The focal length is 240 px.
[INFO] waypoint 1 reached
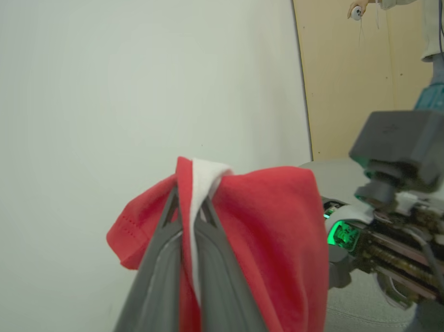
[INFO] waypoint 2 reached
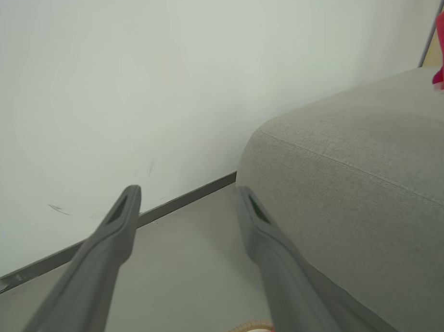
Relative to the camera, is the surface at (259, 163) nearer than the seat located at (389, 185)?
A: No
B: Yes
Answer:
A
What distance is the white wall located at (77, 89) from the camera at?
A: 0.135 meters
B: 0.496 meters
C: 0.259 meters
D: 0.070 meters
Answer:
B
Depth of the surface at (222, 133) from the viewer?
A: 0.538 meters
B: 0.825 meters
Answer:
B
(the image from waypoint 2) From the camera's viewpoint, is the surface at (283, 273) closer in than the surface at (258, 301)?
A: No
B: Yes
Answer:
B
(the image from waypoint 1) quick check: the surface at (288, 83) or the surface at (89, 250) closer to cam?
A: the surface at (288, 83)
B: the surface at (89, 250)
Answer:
B
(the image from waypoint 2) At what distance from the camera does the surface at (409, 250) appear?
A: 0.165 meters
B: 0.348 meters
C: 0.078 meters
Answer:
B
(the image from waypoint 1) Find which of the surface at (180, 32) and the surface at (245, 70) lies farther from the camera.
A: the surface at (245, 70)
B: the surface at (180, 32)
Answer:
A
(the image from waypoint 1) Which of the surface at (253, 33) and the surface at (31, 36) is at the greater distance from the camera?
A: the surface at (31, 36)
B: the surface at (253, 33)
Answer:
B
